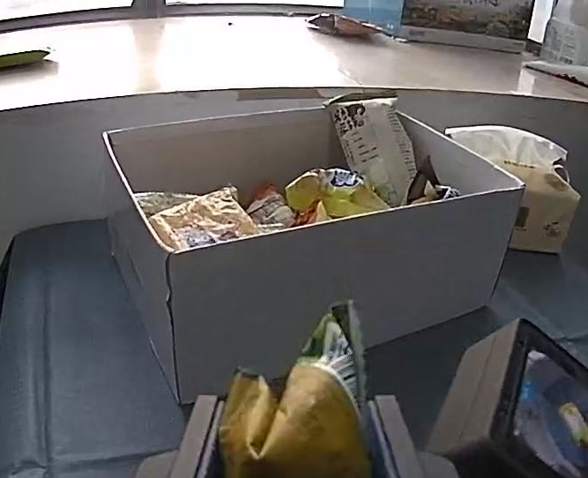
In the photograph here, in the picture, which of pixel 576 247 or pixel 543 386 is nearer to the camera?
pixel 543 386

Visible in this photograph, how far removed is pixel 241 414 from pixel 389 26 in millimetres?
920

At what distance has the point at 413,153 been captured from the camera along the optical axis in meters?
0.520

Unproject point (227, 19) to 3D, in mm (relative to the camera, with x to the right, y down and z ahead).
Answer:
(-122, -408, 946)

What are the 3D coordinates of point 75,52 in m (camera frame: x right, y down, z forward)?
(-0.301, -0.261, 0.677)

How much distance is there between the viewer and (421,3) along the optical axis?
864 millimetres

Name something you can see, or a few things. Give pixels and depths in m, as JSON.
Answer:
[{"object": "white box", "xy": [334, 271], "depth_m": 0.347}]

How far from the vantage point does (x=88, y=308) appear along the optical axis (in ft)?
1.384

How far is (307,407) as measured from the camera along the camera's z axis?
99 mm

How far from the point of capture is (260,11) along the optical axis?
3.396ft

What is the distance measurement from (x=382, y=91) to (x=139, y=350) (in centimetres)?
38.4

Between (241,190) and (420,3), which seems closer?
(241,190)

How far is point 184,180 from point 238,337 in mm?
201

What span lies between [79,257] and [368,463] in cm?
44.4

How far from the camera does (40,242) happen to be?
0.505 m

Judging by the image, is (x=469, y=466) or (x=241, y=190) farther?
(x=241, y=190)

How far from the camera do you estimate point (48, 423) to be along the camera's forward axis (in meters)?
0.316

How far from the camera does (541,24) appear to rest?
3.259 feet
